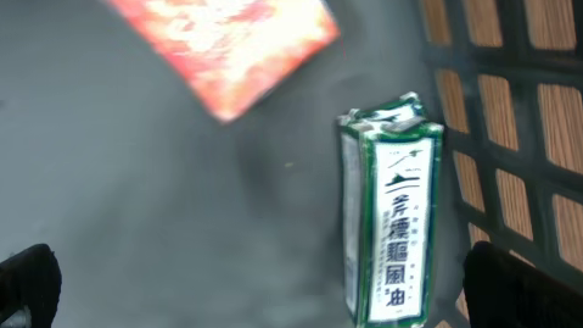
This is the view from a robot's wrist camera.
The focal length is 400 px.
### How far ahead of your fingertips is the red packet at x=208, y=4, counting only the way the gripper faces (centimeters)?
approximately 6.4 centimeters

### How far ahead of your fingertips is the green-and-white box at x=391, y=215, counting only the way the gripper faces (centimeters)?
approximately 5.5 centimeters

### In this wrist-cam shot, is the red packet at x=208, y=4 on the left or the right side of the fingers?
left

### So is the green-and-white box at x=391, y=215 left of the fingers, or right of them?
right

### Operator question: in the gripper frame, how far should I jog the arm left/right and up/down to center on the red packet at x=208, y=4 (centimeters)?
left by 1.8 centimeters / up by 5.1 centimeters

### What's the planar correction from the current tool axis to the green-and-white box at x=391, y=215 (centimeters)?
right by 5.1 centimeters / down by 2.9 centimeters

